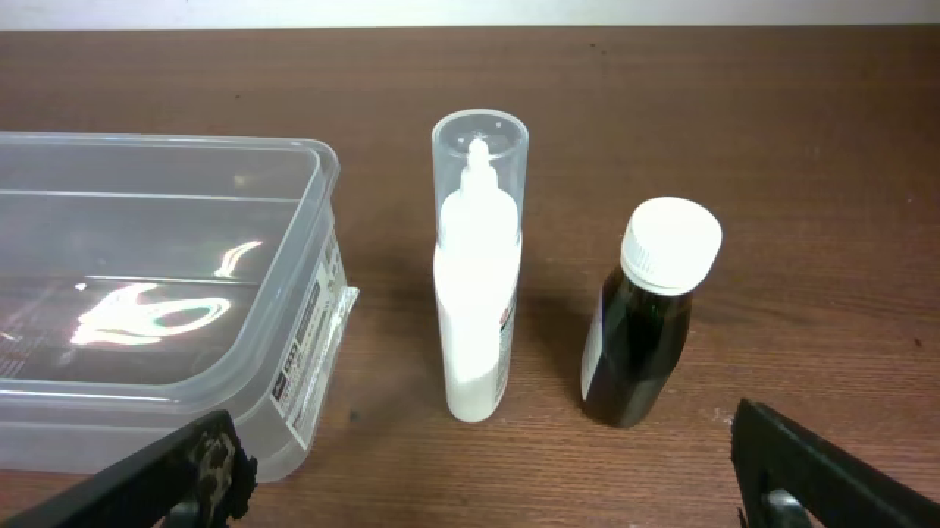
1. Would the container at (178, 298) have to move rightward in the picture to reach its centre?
yes
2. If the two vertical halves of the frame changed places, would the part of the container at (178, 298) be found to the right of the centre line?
yes
